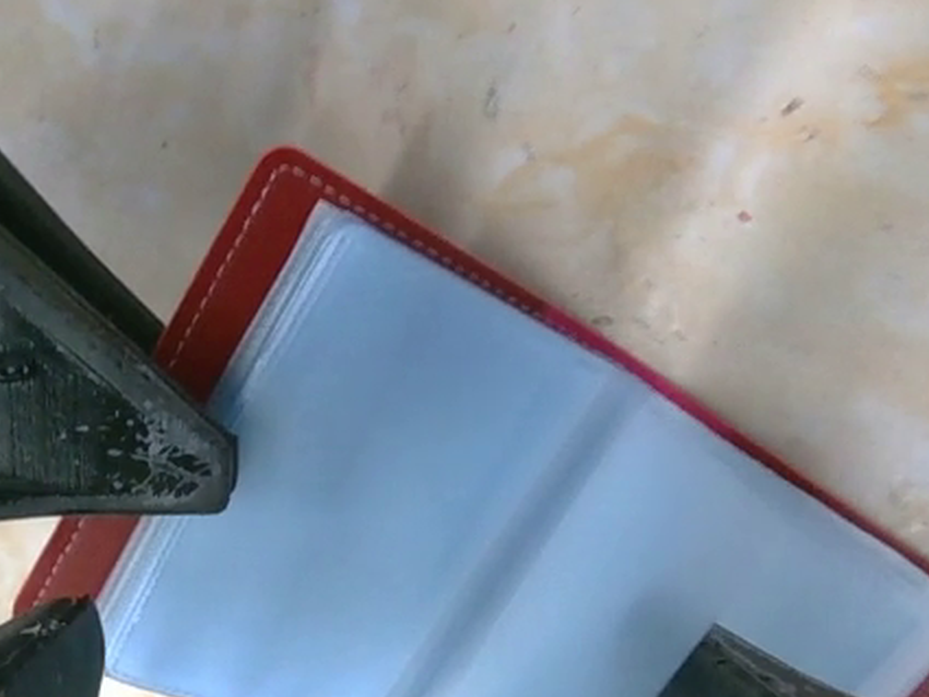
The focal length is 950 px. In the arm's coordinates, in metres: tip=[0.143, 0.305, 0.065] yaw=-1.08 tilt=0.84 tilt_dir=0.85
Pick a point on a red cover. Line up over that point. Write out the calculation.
Red cover: at (291, 184)
Spot straight below the gripper: (423, 580)
Error right in the picture ≈ -0.013 m
Error up in the picture ≈ 0.068 m
Picture right, in the arm's axes = (cos(yaw), sin(yaw)) = (cos(-1.08), sin(-1.08)) = (0.471, -0.882)
Picture up, in the arm's axes = (-sin(yaw), cos(yaw)) = (0.882, 0.471)
Move = error right × picture right + error up × picture up = -0.013 × (0.471, -0.882) + 0.068 × (0.882, 0.471) = (0.054, 0.043) m
Target = tip + move = (0.143, 0.305) + (0.054, 0.043) = (0.197, 0.348) m
Distance to move = √(0.054² + 0.043²) = 0.069 m
Already lined up (within 0.02 m)? 0.069 ≥ 0.02, so no
